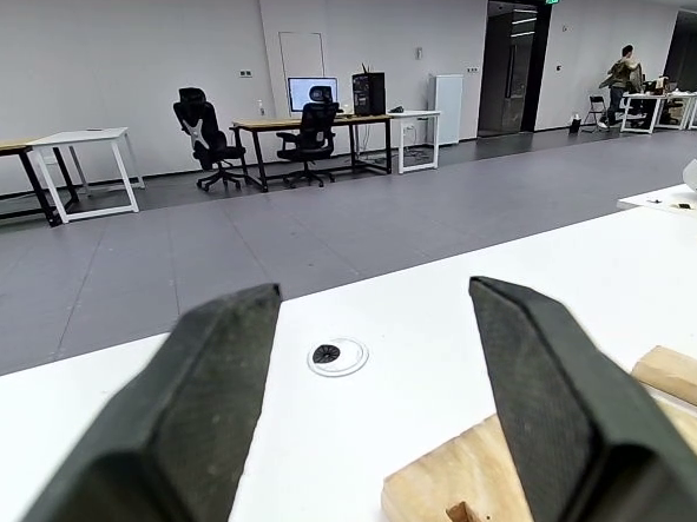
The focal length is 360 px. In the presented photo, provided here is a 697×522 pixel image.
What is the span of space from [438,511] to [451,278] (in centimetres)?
35.4

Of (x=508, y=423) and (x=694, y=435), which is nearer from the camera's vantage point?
(x=508, y=423)

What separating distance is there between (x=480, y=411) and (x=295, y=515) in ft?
0.566

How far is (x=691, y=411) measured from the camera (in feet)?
0.870

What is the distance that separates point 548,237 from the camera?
2.099 feet

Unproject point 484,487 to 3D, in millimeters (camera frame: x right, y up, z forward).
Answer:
(84, -141, 215)

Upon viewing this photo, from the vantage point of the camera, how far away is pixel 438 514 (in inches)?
8.05

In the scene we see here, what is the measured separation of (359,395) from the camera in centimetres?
32.8

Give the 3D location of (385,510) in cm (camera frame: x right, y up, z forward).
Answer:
(2.4, -16.2, 22.4)

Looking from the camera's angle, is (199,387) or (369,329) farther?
(369,329)

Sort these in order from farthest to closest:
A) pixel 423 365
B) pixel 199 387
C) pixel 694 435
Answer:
pixel 423 365 → pixel 694 435 → pixel 199 387

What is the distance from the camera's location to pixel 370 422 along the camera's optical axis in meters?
0.300

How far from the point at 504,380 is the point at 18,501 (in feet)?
1.171

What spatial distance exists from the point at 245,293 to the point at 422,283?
44.5cm

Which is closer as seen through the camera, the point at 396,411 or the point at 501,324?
the point at 501,324

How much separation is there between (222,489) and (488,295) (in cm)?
6.9

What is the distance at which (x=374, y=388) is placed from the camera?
33.5cm

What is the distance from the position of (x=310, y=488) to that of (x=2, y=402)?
31.0cm

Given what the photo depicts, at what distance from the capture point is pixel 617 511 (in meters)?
0.050

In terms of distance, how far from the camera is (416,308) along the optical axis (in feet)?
1.489

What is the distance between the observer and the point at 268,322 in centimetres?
9.0

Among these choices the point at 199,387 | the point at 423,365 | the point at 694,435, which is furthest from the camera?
the point at 423,365

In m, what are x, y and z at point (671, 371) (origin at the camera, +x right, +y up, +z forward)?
(0.269, -0.093, 0.291)
